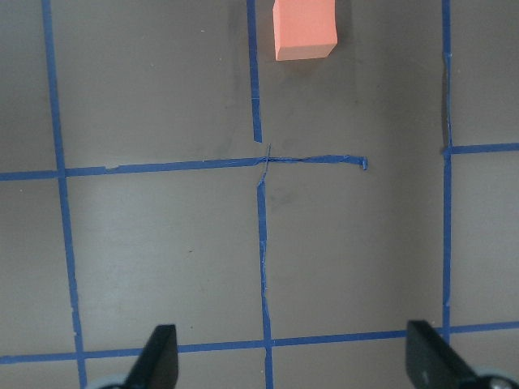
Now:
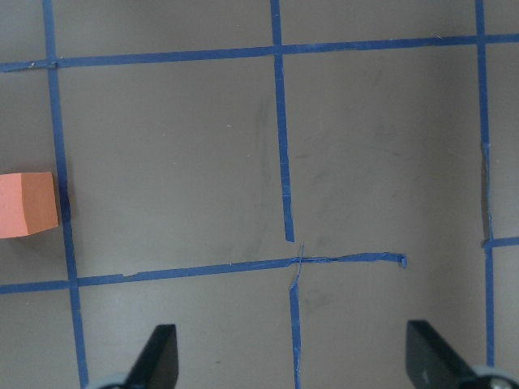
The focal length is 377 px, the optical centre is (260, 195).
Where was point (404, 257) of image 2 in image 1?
[365, 160]
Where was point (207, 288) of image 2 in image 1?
[181, 183]
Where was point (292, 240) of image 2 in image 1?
[260, 140]
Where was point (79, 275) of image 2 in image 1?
[66, 166]
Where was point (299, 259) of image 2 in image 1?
[266, 159]
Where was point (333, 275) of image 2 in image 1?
[298, 175]
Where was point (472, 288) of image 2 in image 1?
[430, 192]
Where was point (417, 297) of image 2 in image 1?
[377, 199]
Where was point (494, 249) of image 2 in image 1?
[453, 156]
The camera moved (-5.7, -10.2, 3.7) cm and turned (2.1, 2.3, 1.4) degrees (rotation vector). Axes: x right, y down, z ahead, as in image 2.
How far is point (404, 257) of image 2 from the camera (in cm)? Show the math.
In image 1: (365, 160)
Lens distortion: small
Without the rotation = (365, 160) rotated by (-2.1, -2.3, -1.4) degrees = (348, 172)
Shift in y = 172 - 257 = -85 px
Pixels from centre = 172 - 195 = -23 px
Depth = (focal length * move down - pixels from centre * move ahead) / shift = (377 * (-10.2) - (-23) * 3.7) / (-85) = (-3845.4 - (-85.1)) / (-85) = -3760.3 / (-85) = 44.2 cm
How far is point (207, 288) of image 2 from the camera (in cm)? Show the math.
In image 1: (181, 183)
Lens distortion: small
Without the rotation = (181, 183) rotated by (-2.1, -2.3, -1.4) degrees = (165, 199)
Shift in y = 199 - 288 = -89 px
Pixels from centre = 199 - 195 = 4 px
Depth = (focal length * move down - pixels from centre * move ahead) / shift = (377 * (-10.2) - 4 * 3.7) / (-89) = (-3845.4 - 14.8) / (-89) = -3860.2 / (-89) = 43.4 cm
